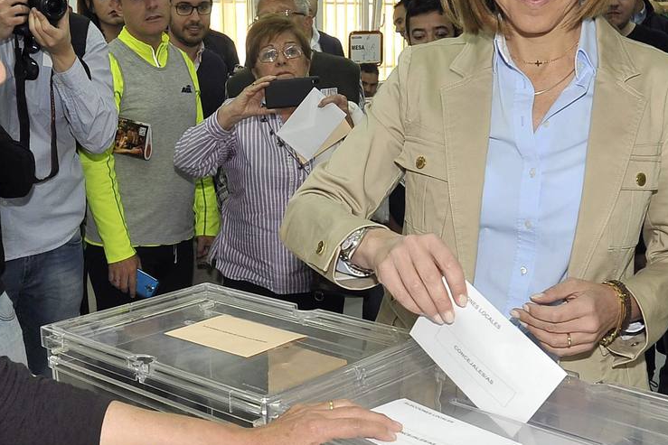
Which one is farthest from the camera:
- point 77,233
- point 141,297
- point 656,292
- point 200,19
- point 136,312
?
point 200,19

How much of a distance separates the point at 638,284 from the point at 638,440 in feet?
1.07

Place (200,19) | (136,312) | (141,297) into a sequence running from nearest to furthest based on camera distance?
1. (136,312)
2. (141,297)
3. (200,19)

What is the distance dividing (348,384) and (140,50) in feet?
8.32

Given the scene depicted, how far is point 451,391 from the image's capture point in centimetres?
115

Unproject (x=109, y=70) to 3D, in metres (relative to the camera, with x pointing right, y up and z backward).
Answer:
(-0.76, 0.51, -2.85)

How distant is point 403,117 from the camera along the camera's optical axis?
4.90 ft

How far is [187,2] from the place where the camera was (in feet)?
13.6

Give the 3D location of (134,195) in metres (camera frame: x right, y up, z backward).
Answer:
(-0.78, 0.11, -3.32)

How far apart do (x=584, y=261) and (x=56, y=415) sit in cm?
83

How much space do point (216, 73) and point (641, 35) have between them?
193 cm

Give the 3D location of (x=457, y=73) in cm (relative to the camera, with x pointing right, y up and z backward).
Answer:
(22, 26, -146)

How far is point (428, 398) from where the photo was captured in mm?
1141

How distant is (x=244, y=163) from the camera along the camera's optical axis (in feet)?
9.84

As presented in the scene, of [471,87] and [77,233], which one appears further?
[77,233]

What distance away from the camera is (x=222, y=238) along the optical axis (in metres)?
3.11

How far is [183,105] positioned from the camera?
344cm

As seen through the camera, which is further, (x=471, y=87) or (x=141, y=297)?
(x=141, y=297)

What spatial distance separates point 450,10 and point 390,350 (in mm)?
642

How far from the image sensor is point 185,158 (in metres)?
3.04

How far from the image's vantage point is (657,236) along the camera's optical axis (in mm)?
1424

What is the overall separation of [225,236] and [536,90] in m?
1.84

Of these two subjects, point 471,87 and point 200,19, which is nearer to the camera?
point 471,87
